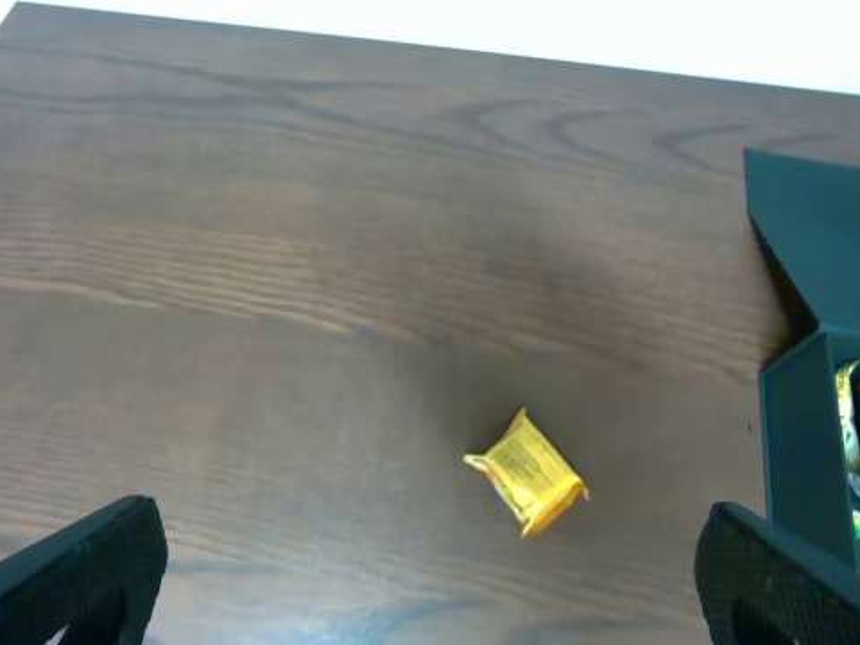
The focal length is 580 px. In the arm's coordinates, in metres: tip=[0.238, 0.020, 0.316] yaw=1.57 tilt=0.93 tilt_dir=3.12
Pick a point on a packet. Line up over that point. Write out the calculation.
Packet: pixel (524, 466)
Spot straight below the gripper: (408, 599)
Error right in the image ≈ 0.077 m
Error up in the image ≈ 0.084 m
Image right, in the arm's axes = (cos(yaw), sin(yaw)) = (cos(1.57), sin(1.57)) = (0.001, 1.000)
Image up, in the arm's axes = (-sin(yaw), cos(yaw)) = (-1.000, 0.001)
Move = error right × image right + error up × image up = 0.077 × (0.001, 1.000) + 0.084 × (-1.000, 0.001) = (-0.084, 0.077) m
New position = tip + move = (0.238, 0.020) + (-0.084, 0.077) = (0.154, 0.097) m
Length of the move = √((-0.084)² + 0.077²) = 0.114 m
Lined up to begin with (within 0.02 m)? 0.114 ≥ 0.02, so no
